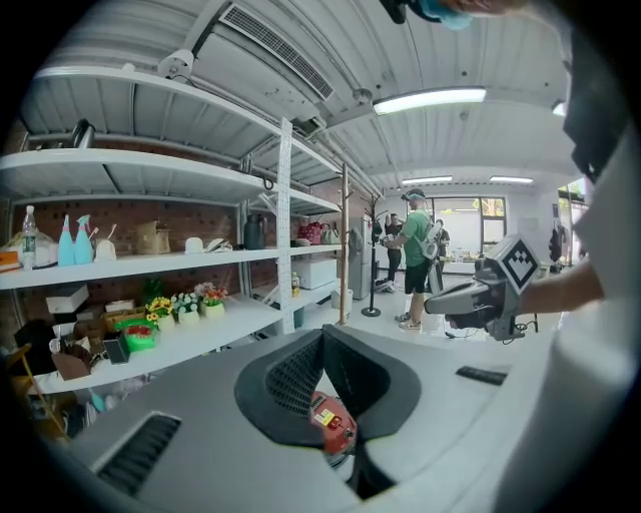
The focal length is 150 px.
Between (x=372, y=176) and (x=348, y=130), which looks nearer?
(x=348, y=130)

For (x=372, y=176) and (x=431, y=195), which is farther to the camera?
(x=431, y=195)

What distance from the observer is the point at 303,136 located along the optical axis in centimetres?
169.8

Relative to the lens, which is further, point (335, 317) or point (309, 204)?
point (335, 317)

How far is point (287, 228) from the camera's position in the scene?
1004 mm

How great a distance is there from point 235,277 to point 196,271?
370mm

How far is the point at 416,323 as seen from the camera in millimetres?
1669

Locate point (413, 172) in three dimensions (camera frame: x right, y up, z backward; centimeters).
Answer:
(240.1, 226.5, -342.3)

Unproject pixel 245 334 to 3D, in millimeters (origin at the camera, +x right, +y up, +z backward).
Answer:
(-444, -442, -751)

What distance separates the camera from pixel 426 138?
1.972 metres

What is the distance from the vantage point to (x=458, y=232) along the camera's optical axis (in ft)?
13.396

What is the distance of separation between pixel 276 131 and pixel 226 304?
1.301 metres

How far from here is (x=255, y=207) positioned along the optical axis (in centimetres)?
137.8

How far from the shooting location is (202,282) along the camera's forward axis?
1063 millimetres

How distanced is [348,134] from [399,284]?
344.7cm

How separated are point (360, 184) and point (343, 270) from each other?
3.171m

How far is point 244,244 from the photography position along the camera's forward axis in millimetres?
849

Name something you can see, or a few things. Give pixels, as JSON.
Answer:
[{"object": "vacuum cleaner", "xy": [333, 424]}]
